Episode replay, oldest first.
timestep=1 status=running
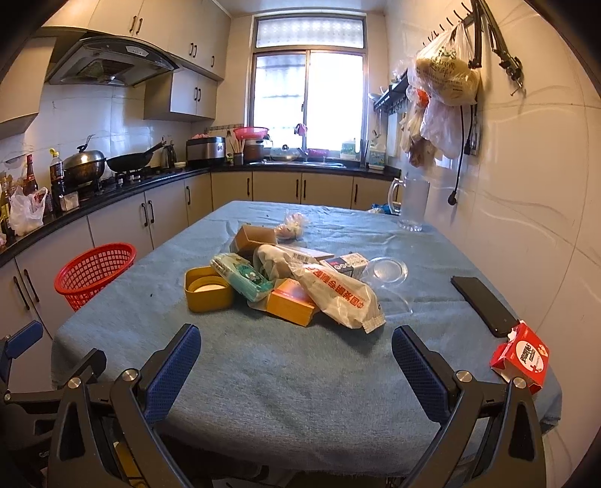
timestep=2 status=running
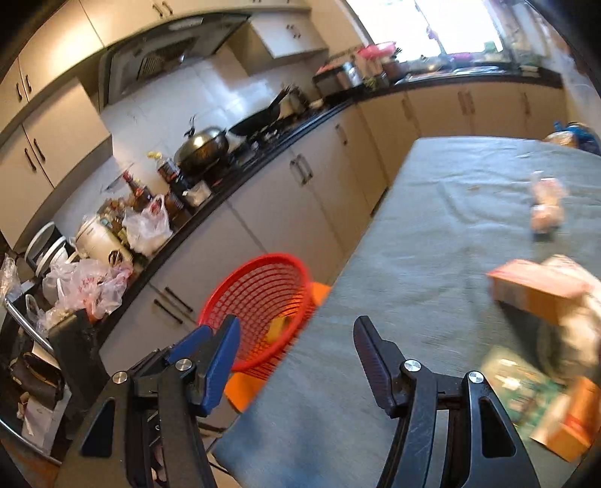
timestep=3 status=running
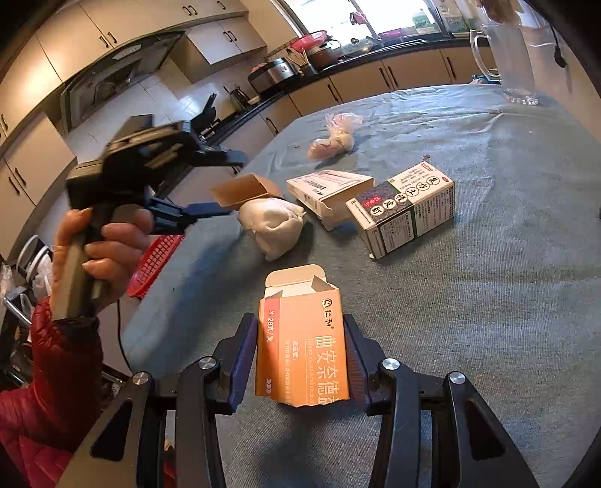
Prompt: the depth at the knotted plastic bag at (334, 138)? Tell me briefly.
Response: Roughly 28.7 centimeters.

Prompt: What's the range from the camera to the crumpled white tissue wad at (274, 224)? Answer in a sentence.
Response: It's about 18.3 centimeters away.

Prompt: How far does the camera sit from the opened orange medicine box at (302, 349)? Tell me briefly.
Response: 10.4 centimeters from the camera.

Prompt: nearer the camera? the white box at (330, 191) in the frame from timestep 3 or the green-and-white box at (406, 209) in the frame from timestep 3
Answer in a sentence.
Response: The green-and-white box is in front.

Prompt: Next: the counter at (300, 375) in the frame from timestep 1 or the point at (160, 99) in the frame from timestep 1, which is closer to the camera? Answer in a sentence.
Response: It looks like the counter at (300, 375) in the frame from timestep 1 is nearer.

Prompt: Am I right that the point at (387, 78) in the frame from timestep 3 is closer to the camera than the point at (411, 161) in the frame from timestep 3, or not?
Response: nope

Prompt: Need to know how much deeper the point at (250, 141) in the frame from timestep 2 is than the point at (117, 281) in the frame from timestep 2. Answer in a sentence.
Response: The point at (250, 141) in the frame from timestep 2 is farther by 63.9 centimeters.

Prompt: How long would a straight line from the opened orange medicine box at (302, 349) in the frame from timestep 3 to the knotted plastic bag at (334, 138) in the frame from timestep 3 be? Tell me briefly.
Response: 28.3 centimeters or so.

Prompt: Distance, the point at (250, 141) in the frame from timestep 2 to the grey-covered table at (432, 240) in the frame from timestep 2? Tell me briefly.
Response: roughly 121.7 centimeters

